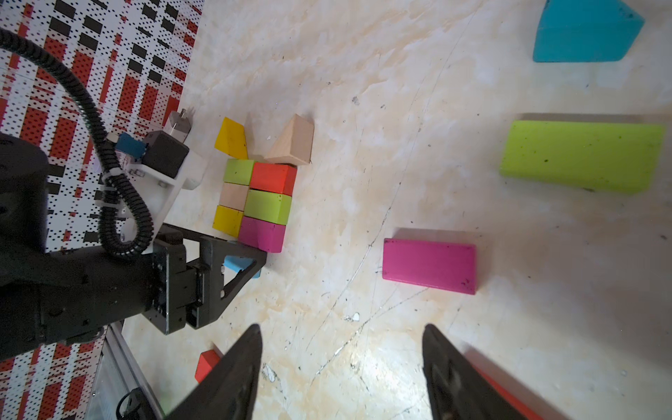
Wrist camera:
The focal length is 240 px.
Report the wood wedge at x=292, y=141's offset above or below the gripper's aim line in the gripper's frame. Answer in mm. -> 38 mm up
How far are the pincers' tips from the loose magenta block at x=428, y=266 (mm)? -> 86 mm
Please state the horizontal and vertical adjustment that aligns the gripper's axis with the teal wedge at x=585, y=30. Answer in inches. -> 5.0 in right and 4.3 in up
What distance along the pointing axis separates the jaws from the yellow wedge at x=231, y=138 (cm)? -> 24.8 cm
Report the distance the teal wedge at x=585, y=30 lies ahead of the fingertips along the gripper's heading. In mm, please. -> 87 mm
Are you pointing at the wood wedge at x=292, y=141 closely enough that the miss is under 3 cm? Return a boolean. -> False
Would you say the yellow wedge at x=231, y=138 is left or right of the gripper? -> Left
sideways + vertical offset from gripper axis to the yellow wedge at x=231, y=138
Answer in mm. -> 142 mm left and 25 mm up
